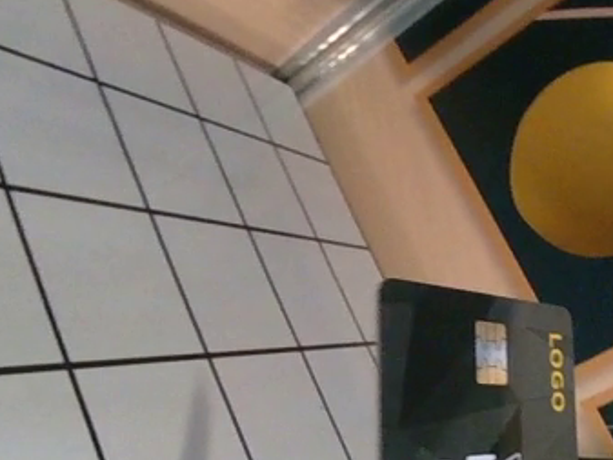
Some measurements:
Operator: Estimate the camera's range to pixel <433, 159>. In mm, please. Roughly is fine. Leave out the unit.
Robot: 742
Operator: Which of pixel <597, 430> and pixel <50, 213> is the camera farther from?
Robot: pixel <597, 430>
Operator: Give the depth of pixel <106, 237> relative to the camera. In mm, please. Roughly is fine. Leave out the unit.
Robot: 410
Operator: What distance is pixel <535, 42> from the camera at? In mm, please. Roughly is fine. Leave out the unit.
Robot: 700
Operator: between pixel <133, 180> and pixel <341, 160> which is further from camera
Robot: pixel <341, 160>
